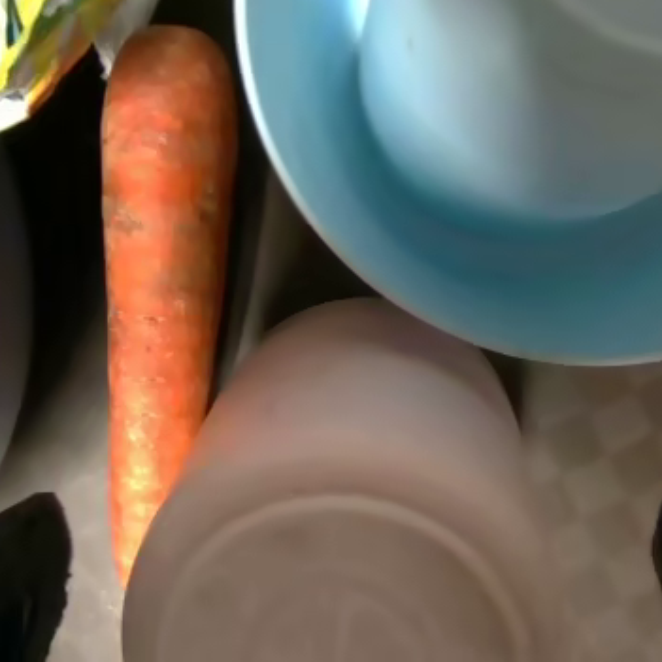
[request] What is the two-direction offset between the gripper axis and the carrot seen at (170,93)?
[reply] left: 1.4 in / up: 2.4 in
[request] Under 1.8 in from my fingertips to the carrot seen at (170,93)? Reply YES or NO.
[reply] NO
